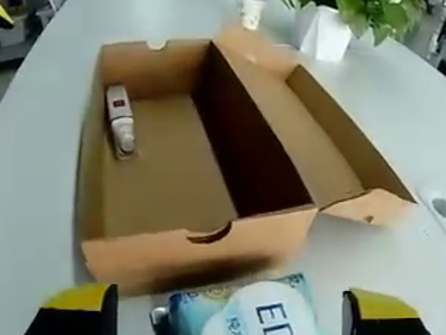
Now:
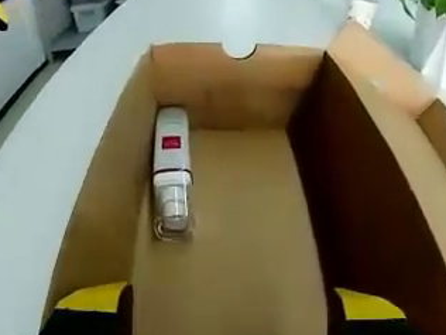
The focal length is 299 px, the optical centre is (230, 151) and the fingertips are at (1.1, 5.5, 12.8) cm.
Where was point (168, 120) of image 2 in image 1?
[114, 92]
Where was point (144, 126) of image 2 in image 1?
[100, 99]
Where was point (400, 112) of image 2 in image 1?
[271, 76]
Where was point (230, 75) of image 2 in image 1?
[153, 61]
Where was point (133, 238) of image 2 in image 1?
[101, 160]
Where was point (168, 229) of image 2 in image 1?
[124, 151]
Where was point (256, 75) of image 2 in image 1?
[169, 60]
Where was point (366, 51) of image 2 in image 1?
[242, 37]
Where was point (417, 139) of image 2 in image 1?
[282, 94]
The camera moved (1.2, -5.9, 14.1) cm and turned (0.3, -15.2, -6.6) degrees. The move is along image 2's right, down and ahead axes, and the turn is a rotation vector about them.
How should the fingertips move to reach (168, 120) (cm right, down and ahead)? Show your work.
Same point in image 1: (114, 92)
Lens distortion: too large to triangulate
Estimated depth ≈ 24.9 cm
Right of the camera = (x − centre x) × depth ÷ focal length = (168 − 230) × 24.9 ÷ 299 = -5.2 cm
Down from the camera = (y − centre y) × depth ÷ focal length = (120 − 151) × 24.9 ÷ 299 = -2.6 cm
Offset = (right, down, depth) − fingertips = (-5.2, -2.6, 24.9) − (1.1, 5.5, 12.8) = (-6.3, -8.1, 12.1) cm
Between the fingers? no
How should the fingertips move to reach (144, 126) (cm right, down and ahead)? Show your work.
Same point in image 1: (100, 99)
Lens distortion: too large to triangulate
Estimated depth ≈ 22.5 cm
Right of the camera ≈ -6.7 cm
Down from the camera ≈ -2.0 cm
Offset = (right, down, depth) − fingertips = (-6.7, -2.0, 22.5) − (1.1, 5.5, 12.8) = (-7.8, -7.5, 9.7) cm
Between the fingers? no
